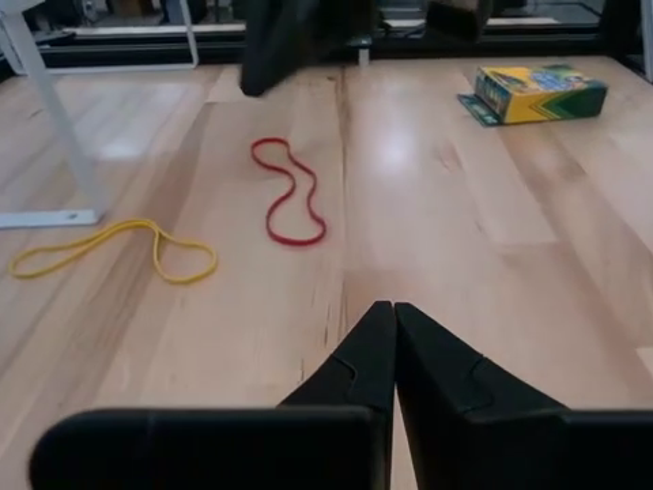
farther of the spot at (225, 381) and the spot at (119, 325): the spot at (119, 325)
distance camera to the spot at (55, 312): 24 centimetres
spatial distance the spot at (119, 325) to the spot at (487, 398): 22 centimetres
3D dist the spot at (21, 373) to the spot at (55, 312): 4 centimetres
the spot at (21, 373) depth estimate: 22 centimetres
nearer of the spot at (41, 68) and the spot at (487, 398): the spot at (487, 398)
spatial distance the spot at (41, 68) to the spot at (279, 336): 20 centimetres
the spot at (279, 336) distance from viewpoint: 22 centimetres
